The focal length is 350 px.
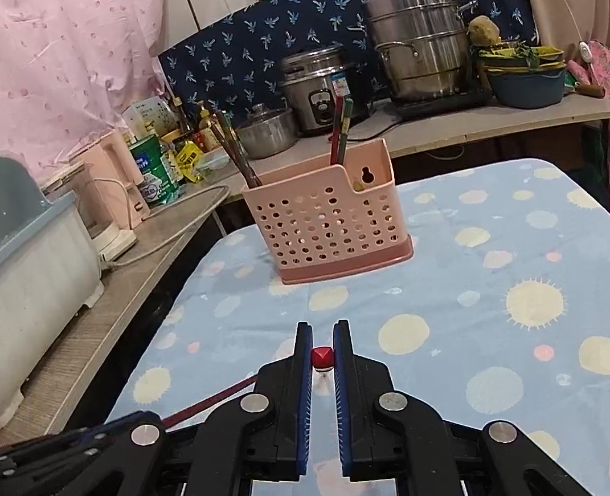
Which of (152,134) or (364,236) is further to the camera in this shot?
(152,134)

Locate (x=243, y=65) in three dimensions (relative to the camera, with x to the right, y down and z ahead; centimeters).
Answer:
(-24.6, -70.3, 122.7)

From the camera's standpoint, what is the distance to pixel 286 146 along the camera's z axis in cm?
104.7

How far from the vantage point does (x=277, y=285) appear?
0.506 meters

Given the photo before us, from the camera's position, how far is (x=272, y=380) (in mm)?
90

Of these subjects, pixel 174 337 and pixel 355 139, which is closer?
pixel 174 337

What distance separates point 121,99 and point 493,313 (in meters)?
1.306

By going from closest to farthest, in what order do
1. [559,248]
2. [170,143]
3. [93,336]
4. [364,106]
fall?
[559,248] < [93,336] < [364,106] < [170,143]

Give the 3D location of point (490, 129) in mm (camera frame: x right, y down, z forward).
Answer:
(402, -260, 666)

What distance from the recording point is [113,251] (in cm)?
66.0

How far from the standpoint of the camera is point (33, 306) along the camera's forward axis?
0.388 meters

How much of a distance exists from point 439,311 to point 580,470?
8.62 inches

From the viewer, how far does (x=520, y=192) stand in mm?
470

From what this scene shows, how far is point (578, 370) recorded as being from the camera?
0.214 meters

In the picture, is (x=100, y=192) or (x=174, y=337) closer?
(x=174, y=337)

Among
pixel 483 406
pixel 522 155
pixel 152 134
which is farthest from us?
pixel 152 134

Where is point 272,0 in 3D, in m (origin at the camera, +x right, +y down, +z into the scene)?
(-0.131, -0.902, 1.057)

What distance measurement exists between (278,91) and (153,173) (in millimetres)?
619

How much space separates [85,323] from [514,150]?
100.6 centimetres

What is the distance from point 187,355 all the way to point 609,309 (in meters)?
0.493

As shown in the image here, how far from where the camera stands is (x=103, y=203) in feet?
2.385

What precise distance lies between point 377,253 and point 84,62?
1.110 metres

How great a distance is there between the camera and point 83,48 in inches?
34.05
